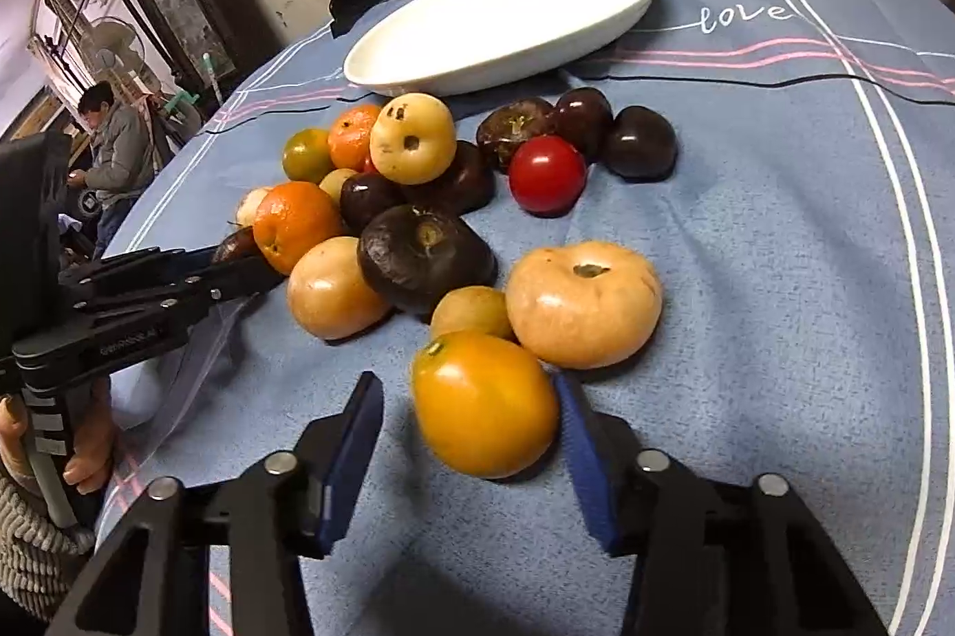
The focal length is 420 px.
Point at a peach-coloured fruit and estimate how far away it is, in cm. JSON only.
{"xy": [585, 302], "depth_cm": 10.3}
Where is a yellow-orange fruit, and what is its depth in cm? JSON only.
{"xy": [484, 403], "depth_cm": 9.7}
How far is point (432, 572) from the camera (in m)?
0.099
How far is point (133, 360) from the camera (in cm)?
12.7
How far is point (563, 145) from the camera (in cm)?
15.3
